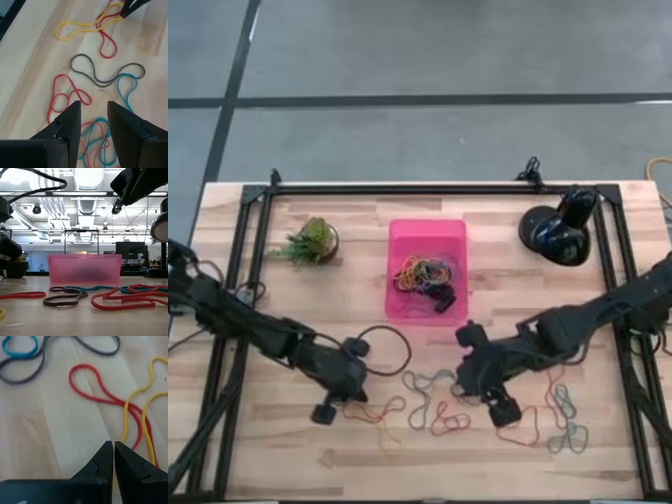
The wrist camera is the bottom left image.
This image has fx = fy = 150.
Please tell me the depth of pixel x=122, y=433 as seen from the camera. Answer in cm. 12.4 cm or so.
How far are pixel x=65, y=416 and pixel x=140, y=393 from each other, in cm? Somewhere around 7.4 cm.
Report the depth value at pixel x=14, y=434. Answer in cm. Approximately 11.6 cm.
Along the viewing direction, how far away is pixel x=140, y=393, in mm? Approximately 141 mm.
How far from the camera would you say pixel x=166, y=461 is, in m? I'd estimate 0.118 m.
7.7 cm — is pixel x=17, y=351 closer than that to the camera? no
